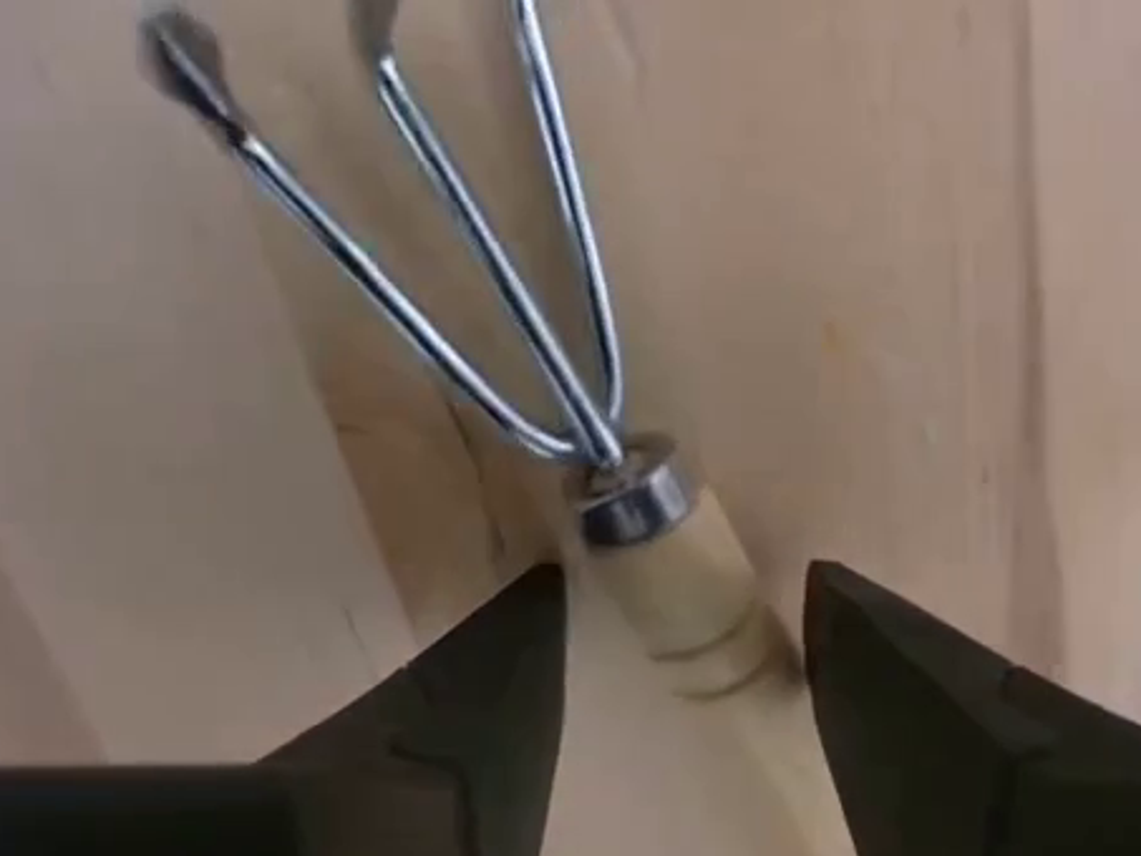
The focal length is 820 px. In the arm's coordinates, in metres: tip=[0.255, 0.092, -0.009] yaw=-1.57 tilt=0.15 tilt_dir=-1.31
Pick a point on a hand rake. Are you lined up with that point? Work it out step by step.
Hand rake: pixel (573, 439)
Where the gripper would land: (692, 596)
Error right in the image ≈ -0.015 m
Error up in the image ≈ 0.022 m
Image right, in the arm's axes = (cos(yaw), sin(yaw)) = (cos(-1.57), sin(-1.57)) = (0.001, -1.000)
Image up, in the arm's axes = (-sin(yaw), cos(yaw)) = (1.000, 0.001)
Move = error right × image right + error up × image up = -0.015 × (0.001, -1.000) + 0.022 × (1.000, 0.001) = (0.022, 0.015) m
Target = tip + move = (0.255, 0.092) + (0.022, 0.015) = (0.277, 0.107) m
Distance to move = √(0.022² + 0.015²) = 0.027 m
Lined up (within 0.02 m)? 0.027 ≥ 0.02, so no
